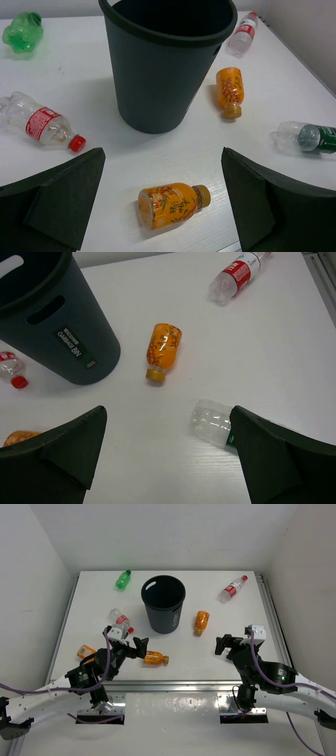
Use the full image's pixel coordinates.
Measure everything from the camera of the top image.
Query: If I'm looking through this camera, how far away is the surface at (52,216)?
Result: Approx. 8.5 centimetres.
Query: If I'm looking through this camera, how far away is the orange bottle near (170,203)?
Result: Approx. 31.0 centimetres.
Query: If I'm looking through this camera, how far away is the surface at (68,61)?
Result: Approx. 50.5 centimetres.
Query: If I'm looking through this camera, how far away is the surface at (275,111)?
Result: Approx. 53.5 centimetres.
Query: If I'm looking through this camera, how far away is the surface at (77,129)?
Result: Approx. 41.3 centimetres.
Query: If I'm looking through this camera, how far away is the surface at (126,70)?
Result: Approx. 30.2 centimetres.
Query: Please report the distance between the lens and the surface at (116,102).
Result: Approx. 46.5 centimetres.
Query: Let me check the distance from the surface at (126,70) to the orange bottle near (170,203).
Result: Approx. 21.1 centimetres.
